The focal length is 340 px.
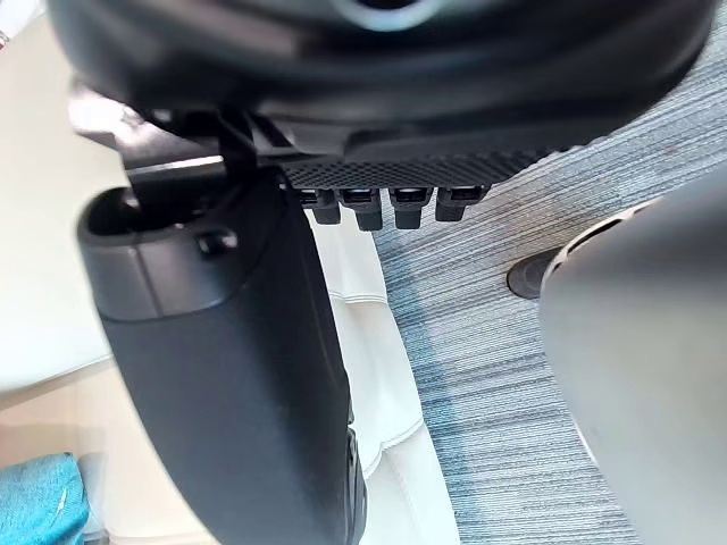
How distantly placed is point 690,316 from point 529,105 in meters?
0.080

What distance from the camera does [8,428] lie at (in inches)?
17.34

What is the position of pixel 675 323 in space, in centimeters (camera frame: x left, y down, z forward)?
(-8.1, 1.2, 9.0)

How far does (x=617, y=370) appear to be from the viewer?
109 mm

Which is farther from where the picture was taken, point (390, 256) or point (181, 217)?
point (390, 256)

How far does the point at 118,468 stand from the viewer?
0.371m

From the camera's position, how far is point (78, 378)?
404mm

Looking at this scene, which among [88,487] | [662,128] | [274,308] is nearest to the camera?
[274,308]

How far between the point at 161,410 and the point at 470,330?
636 mm

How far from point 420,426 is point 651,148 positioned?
0.569 metres

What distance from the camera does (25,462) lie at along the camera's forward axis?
1.111 feet

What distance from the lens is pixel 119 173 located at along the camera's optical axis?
0.840 feet

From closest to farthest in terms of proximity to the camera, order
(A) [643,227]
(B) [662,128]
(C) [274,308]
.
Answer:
(C) [274,308] → (A) [643,227] → (B) [662,128]

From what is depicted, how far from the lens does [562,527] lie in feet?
1.918

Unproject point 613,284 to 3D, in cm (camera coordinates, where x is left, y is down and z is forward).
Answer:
(-7.7, 0.2, 10.9)

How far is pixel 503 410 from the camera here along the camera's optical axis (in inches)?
24.46

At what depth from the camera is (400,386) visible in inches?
20.70

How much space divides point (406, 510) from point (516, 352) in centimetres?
32.7

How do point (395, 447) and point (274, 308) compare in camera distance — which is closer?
point (274, 308)

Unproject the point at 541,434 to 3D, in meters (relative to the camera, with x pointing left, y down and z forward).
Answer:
(-0.298, 0.275, 0.599)

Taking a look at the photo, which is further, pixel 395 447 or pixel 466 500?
pixel 466 500

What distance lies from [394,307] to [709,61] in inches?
25.07

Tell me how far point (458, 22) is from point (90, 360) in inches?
19.97
